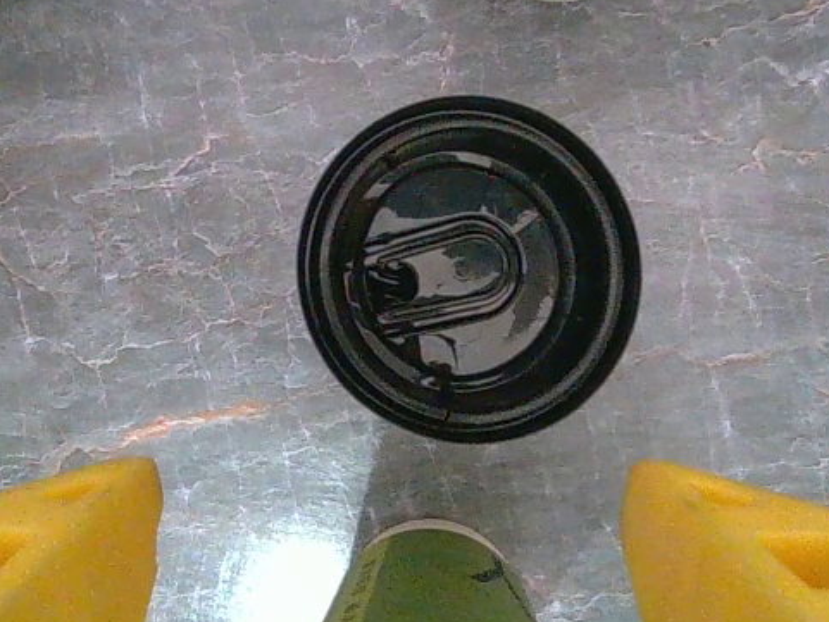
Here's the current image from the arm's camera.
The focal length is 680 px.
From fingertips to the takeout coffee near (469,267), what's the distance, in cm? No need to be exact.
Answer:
about 11cm
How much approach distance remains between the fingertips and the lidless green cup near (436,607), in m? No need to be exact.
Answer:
about 0.04m
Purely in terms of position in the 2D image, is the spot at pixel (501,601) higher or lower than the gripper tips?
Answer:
lower
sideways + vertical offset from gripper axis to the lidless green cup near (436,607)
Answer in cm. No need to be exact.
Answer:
1cm right, 8cm down
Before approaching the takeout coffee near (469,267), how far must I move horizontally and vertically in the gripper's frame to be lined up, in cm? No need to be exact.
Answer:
2cm right, 2cm down
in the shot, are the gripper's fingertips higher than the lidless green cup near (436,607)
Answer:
yes
